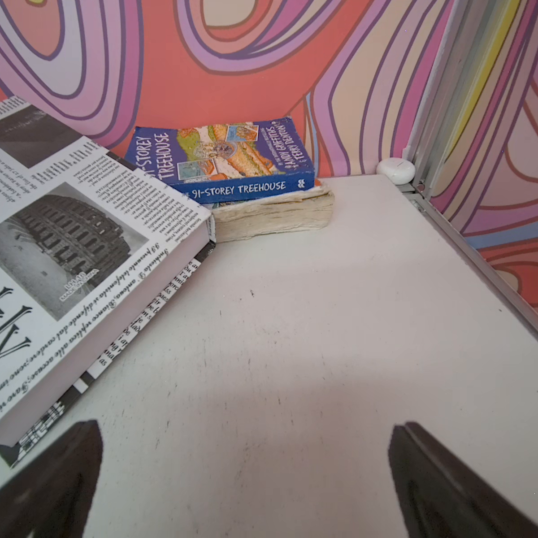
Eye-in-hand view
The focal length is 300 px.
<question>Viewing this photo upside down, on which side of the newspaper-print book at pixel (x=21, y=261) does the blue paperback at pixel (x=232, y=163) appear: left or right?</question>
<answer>Left</answer>
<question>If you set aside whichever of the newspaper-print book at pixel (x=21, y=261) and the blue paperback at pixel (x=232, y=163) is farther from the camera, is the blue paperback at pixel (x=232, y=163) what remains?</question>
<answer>No</answer>
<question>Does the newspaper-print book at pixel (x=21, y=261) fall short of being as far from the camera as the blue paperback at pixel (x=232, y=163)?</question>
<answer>Yes</answer>
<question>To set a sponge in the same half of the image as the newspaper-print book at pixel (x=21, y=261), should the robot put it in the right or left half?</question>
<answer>Left</answer>
